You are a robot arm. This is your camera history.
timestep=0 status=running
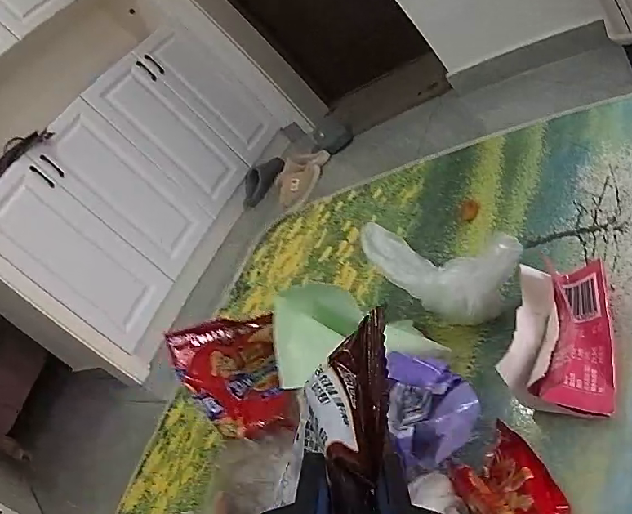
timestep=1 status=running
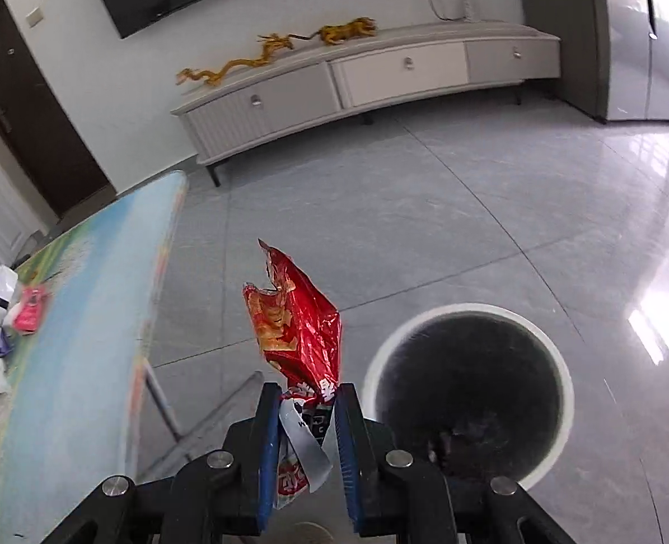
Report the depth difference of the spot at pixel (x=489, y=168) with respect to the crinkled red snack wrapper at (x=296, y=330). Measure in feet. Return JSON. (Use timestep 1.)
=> {"answer_ft": 3.1}
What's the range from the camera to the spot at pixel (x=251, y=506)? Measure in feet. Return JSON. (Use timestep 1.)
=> {"answer_ft": 0.2}
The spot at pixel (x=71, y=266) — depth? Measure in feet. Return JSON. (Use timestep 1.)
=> {"answer_ft": 1.2}
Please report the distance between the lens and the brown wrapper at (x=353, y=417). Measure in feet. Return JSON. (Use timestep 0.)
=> {"answer_ft": 0.4}
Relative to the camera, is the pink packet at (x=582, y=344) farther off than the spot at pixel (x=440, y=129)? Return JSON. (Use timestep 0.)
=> {"answer": false}
